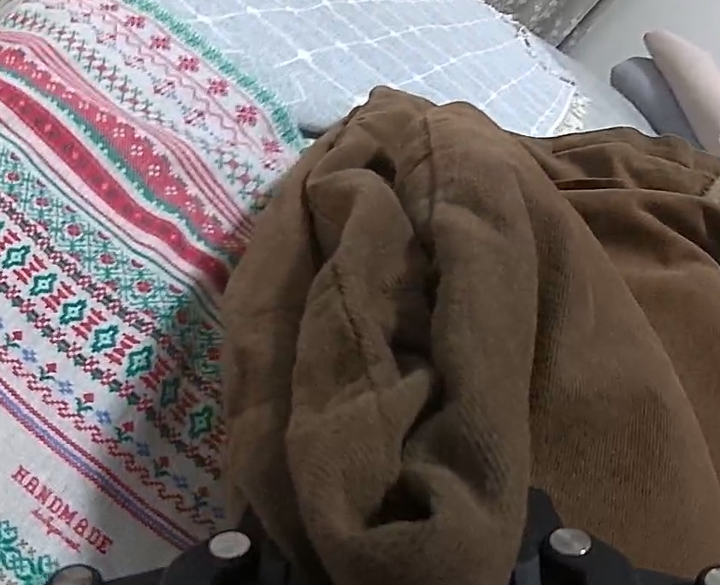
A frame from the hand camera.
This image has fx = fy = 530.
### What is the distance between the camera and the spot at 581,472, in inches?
~4.8 inches.

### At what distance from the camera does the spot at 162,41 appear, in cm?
~32.0 centimeters.

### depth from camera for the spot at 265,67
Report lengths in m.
~0.392 meters.

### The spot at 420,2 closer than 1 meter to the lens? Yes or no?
Yes.

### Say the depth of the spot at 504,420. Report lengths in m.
~0.086 meters.

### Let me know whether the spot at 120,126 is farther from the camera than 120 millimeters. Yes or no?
Yes.

